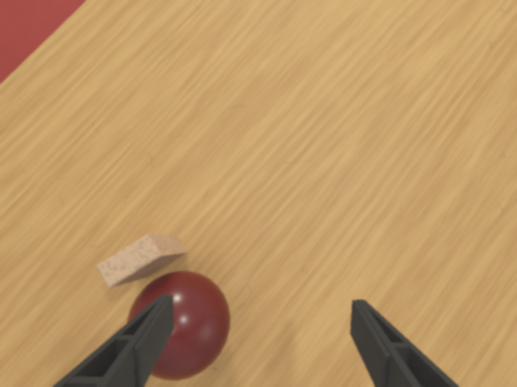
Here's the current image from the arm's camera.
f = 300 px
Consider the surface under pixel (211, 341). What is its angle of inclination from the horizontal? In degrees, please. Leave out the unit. 50
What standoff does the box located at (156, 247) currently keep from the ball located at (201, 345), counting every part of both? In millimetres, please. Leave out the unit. 6
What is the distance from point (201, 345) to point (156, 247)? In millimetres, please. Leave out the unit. 53
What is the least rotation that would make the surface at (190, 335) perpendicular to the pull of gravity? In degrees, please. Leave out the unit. 24
